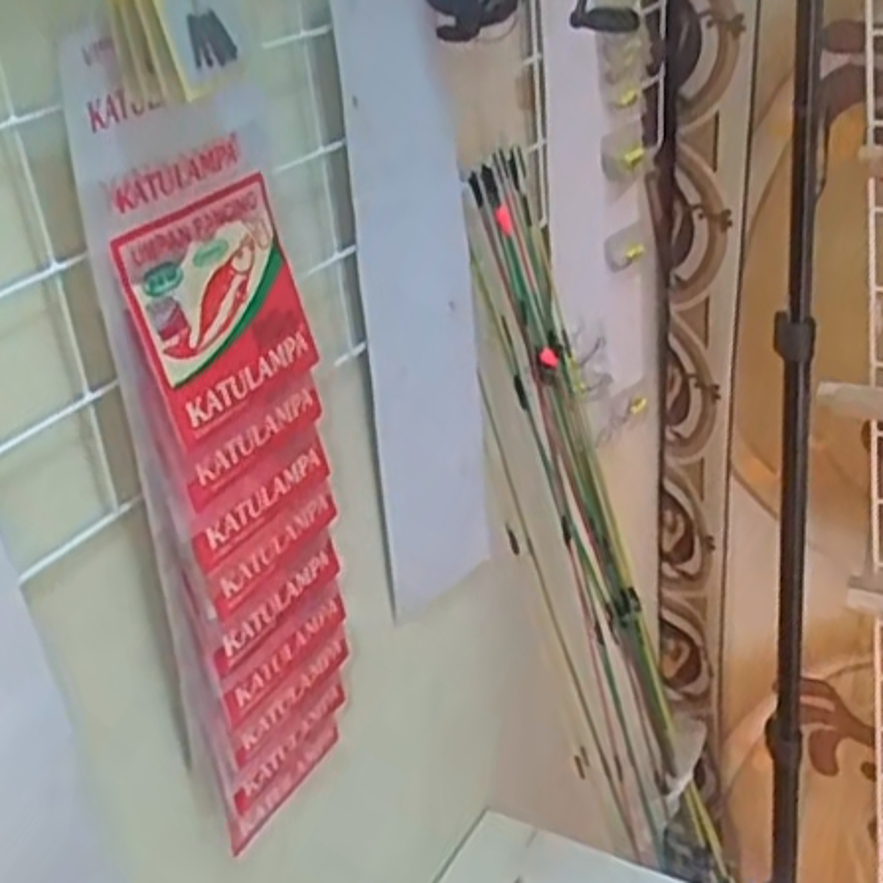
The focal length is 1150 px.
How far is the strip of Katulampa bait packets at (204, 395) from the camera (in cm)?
56.3
